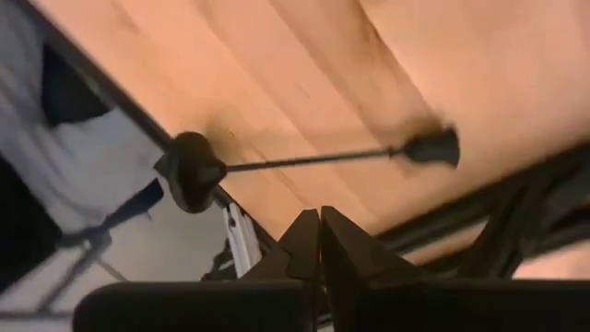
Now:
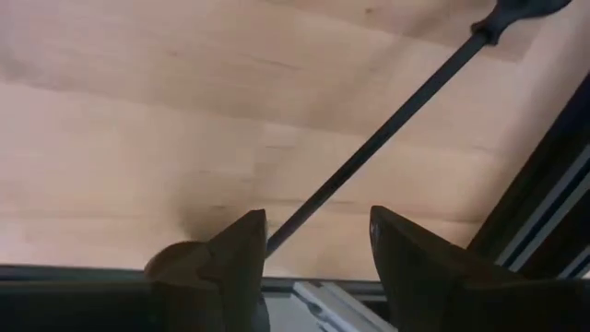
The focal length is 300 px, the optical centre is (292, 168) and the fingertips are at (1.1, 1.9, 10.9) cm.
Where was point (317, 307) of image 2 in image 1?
[234, 222]
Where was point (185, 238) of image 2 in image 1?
[201, 133]
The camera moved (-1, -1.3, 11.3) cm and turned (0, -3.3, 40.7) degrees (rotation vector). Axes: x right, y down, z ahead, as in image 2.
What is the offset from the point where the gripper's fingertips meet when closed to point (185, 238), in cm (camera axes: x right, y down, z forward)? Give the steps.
Match in image 1: (201, 133)
Lens distortion: small
Without the rotation = (201, 133) rotated by (0, 3.3, -40.7) degrees = (217, 194)
Disparity in y = 194 − 238 = -44 px
Pixels from centre = 194 − 168 = 26 px
Depth = (focal length × move down − pixels from centre × move ahead) / disparity = (300 × (-1.3) − 26 × 11.3) / (-44) = (-390 − 293.8) / (-44) = -683.8 / (-44) = 15.5 cm
Right of the camera = (x − centre x) × depth / focal length = (185 − 292) × 15.5 / 300 = -5.5 cm
Down from the camera = (y − centre y) × depth / focal length = (238 − 168) × 15.5 / 300 = 3.6 cm
Offset = (right, down, depth) − fingertips = (-5.5, 3.6, 15.5) − (1.1, 1.9, 10.9) = (-6.6, 1.7, 4.6) cm
Is that point where the fingertips would close? no
